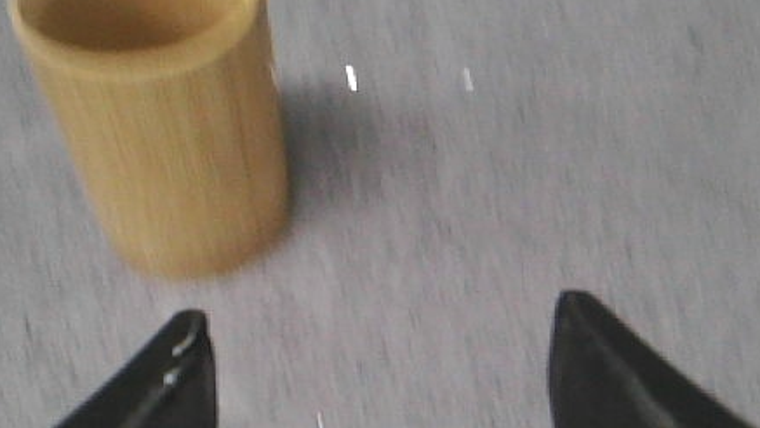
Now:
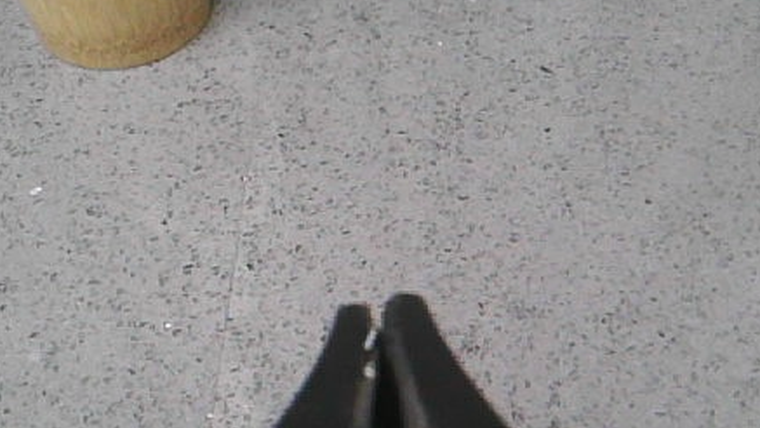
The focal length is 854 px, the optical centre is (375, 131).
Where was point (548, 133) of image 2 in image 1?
hidden
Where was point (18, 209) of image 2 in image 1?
out of view
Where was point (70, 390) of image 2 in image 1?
out of view
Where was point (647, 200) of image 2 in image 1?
out of view
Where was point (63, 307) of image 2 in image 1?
out of view
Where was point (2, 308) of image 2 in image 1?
out of view
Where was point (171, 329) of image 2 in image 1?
out of view
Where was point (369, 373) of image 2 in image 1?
on the gripper
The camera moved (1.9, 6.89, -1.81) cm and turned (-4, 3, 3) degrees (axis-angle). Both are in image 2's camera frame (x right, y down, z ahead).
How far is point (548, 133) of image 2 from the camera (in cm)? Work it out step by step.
Same point in image 1: hidden, so can't triangulate
Depth by eye ≈ 34.6 cm
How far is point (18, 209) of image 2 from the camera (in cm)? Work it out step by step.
Same point in image 1: out of view, so can't triangulate
Depth by eye ≈ 32.0 cm
